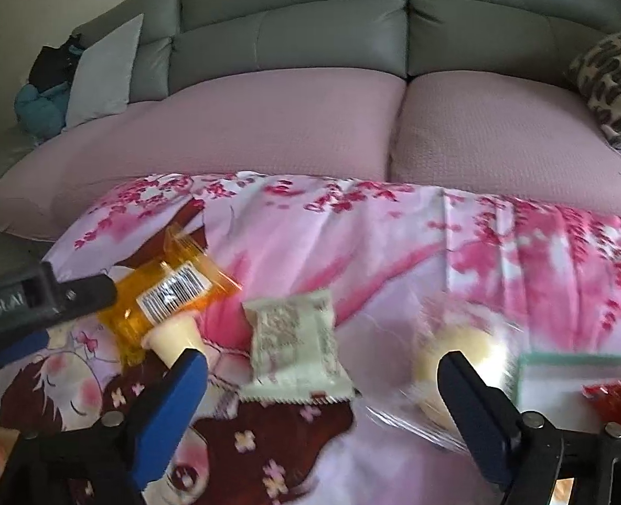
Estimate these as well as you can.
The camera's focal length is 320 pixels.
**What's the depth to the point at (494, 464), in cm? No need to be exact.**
The depth is 6 cm.

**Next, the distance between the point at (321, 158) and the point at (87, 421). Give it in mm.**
Straight line: 391 mm.

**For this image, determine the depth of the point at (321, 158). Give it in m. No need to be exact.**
0.41 m, roughly.

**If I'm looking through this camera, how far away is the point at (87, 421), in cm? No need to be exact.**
Around 18 cm.

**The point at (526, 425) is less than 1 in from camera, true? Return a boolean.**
False

